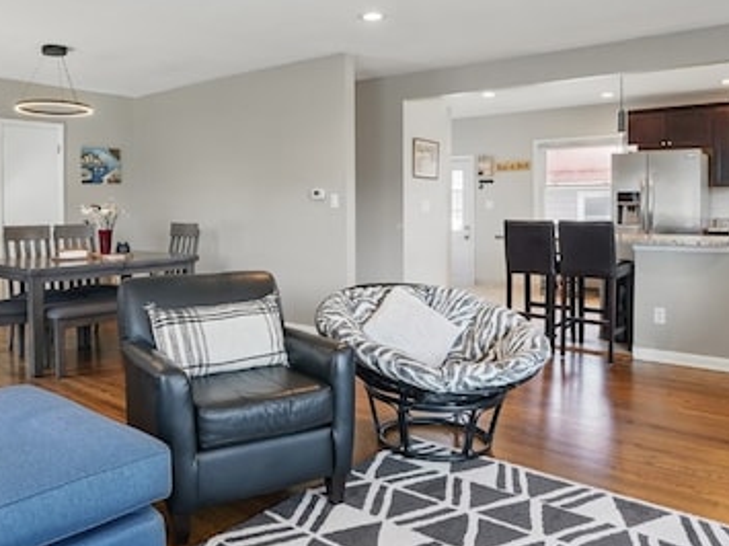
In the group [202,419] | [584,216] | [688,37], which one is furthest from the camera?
[584,216]

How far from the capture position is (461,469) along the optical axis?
2951 mm

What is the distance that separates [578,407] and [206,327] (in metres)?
2.32

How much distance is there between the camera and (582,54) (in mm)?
5212

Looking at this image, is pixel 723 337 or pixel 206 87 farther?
pixel 206 87

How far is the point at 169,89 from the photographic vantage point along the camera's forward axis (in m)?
6.68

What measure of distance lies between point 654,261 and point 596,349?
0.85 metres

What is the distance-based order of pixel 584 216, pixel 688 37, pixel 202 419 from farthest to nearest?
pixel 584 216
pixel 688 37
pixel 202 419

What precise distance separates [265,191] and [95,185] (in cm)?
229

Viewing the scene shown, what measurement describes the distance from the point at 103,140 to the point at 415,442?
17.5 ft

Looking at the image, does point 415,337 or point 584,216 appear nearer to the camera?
point 415,337

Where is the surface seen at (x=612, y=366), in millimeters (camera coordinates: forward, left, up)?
(4950, -1737, -642)

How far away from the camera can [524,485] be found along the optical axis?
9.30ft

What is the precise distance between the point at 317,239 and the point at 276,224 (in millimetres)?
519

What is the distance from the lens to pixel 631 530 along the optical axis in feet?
8.23

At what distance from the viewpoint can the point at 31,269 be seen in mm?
4026

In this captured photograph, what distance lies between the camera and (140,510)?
184cm

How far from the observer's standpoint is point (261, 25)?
4.35 m

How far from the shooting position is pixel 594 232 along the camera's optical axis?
505cm

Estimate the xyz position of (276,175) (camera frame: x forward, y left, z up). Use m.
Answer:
(5.83, 0.83, 0.91)

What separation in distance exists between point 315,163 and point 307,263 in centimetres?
90

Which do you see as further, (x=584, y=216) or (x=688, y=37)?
(x=584, y=216)

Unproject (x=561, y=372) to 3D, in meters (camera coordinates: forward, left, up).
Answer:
(4.75, -1.33, -0.67)
